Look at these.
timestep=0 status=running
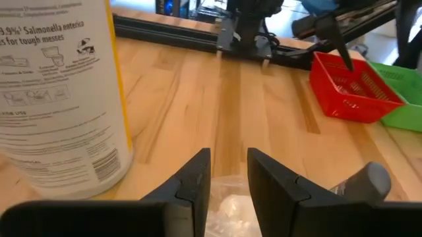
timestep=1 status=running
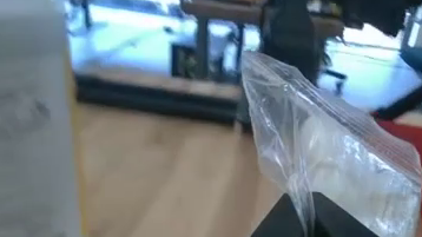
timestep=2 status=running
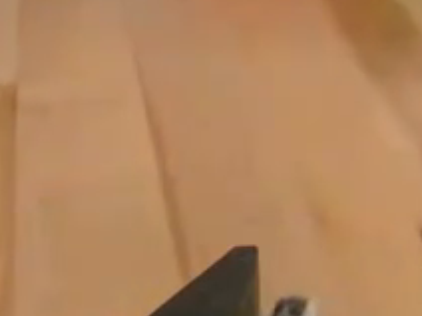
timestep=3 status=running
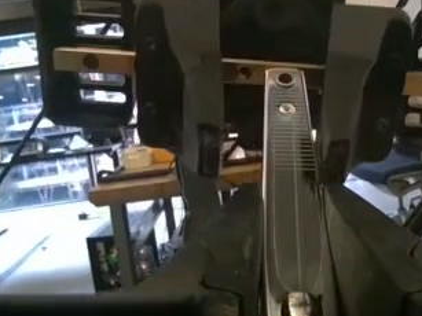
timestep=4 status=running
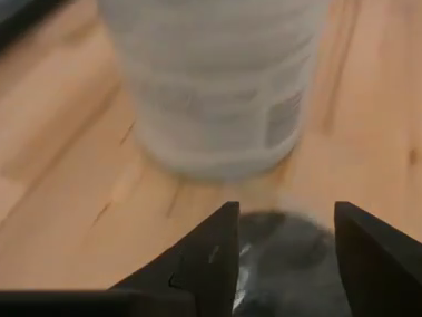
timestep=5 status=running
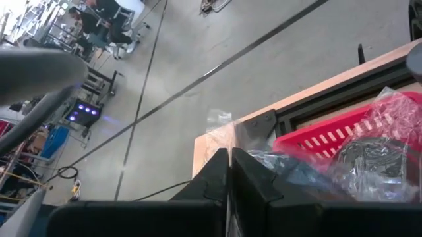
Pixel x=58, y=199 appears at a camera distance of 352.8 cm.
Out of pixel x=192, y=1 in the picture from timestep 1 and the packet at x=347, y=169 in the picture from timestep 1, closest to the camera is the packet at x=347, y=169 in the picture from timestep 1.
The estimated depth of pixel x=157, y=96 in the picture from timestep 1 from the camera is 67.6 cm.
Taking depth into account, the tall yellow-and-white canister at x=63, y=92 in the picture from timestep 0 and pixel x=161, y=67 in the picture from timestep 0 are 29.9 cm apart.
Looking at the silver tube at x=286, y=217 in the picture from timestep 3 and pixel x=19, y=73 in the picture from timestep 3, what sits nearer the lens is the silver tube at x=286, y=217 in the picture from timestep 3.
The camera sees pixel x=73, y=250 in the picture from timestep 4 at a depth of 18.9 cm.
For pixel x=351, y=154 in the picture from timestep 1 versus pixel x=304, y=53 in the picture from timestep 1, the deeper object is pixel x=304, y=53 in the picture from timestep 1.
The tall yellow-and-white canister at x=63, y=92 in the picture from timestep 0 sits 13.5 cm from the camera.
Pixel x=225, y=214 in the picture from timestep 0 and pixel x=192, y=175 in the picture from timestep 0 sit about 14.3 cm from each other.
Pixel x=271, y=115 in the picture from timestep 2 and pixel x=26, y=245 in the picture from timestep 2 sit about 9.8 cm from each other.
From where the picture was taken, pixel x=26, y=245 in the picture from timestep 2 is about 19.0 cm away.
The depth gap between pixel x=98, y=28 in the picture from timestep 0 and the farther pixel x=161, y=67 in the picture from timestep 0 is 28.6 cm.
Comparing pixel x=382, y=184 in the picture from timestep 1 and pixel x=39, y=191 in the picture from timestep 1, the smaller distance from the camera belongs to pixel x=382, y=184 in the picture from timestep 1.
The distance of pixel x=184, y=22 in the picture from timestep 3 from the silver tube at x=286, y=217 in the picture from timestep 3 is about 8.4 cm.
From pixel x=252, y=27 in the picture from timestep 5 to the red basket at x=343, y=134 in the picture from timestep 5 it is 206.1 cm.
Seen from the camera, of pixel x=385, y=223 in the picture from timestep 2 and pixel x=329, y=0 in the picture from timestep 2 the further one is pixel x=329, y=0 in the picture from timestep 2.
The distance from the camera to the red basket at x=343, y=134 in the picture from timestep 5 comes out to 18.1 cm.
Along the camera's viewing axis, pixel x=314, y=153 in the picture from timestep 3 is 11.1 cm out.
